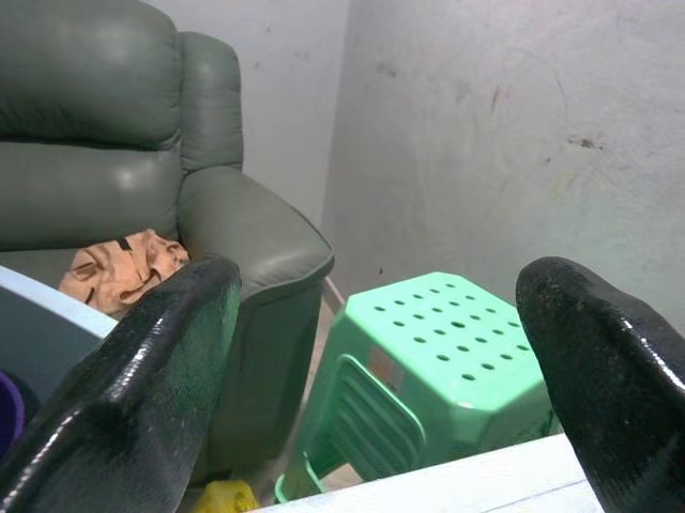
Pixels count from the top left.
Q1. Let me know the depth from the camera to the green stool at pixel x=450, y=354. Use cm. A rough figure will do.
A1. 54

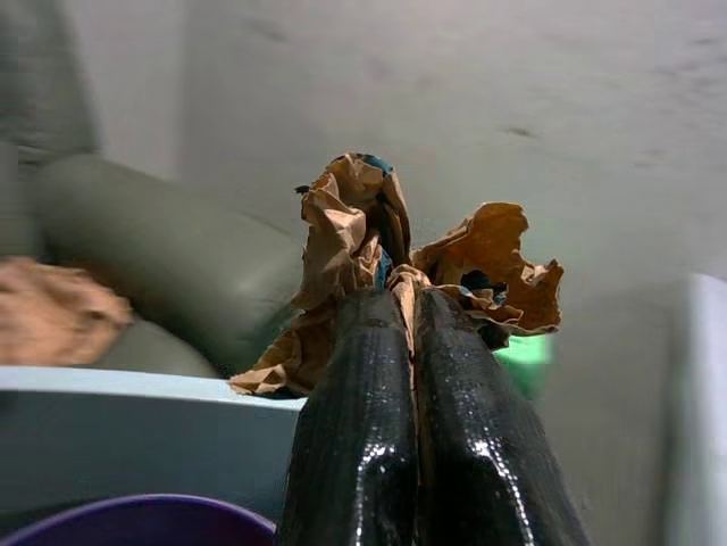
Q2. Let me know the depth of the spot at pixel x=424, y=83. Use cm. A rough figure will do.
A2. 92

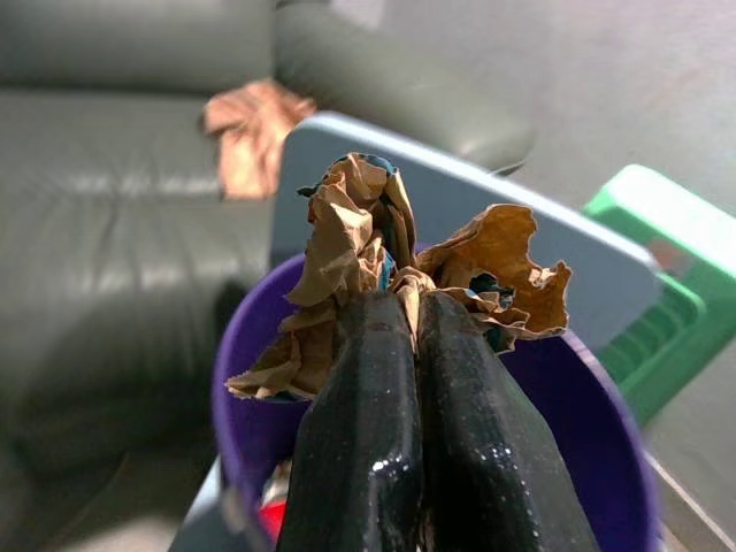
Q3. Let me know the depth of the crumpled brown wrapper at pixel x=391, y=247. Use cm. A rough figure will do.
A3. 13

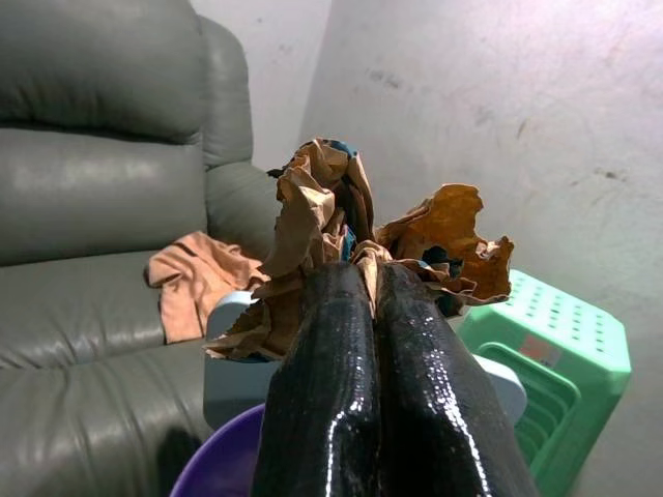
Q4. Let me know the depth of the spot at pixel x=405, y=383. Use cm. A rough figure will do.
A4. 6

